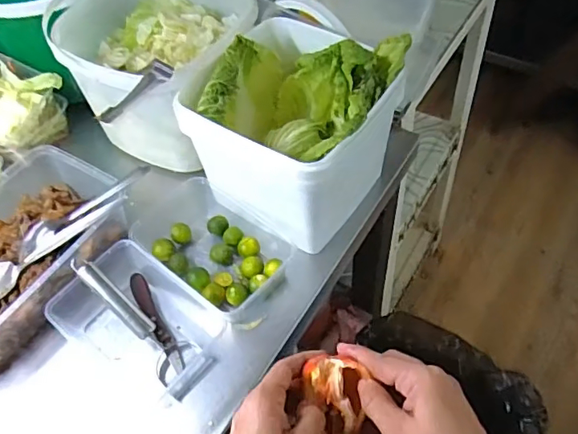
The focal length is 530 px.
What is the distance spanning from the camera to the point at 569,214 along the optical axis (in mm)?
1592

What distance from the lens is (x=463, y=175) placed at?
1663mm

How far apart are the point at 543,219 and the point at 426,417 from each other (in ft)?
4.674

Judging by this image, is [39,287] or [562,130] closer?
[39,287]

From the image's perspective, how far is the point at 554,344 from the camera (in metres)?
1.331

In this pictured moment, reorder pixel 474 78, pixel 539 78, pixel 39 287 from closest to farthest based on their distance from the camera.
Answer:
pixel 39 287 → pixel 474 78 → pixel 539 78

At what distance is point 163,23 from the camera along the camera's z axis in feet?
2.254

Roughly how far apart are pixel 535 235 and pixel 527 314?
269 mm

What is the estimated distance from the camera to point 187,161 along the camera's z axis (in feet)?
2.265

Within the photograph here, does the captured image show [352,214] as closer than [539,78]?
Yes

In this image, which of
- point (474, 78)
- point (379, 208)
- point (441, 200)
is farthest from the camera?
point (441, 200)

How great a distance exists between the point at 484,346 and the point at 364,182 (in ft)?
2.938

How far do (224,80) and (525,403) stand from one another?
61.6 cm

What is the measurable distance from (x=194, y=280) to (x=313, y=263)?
5.43 inches

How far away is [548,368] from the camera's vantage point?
1.296 m

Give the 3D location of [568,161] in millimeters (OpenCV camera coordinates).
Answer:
(897, -176, 1693)

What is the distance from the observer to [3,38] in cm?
73.0

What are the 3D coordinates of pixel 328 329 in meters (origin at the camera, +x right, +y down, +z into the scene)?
(0.078, 0.221, 1.043)

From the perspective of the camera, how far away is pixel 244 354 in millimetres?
560

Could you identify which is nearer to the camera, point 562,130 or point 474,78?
point 474,78

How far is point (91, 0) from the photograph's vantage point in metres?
0.673

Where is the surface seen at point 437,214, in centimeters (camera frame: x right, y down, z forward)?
(39.1, -0.5, 139.2)

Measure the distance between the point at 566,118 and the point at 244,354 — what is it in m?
1.530
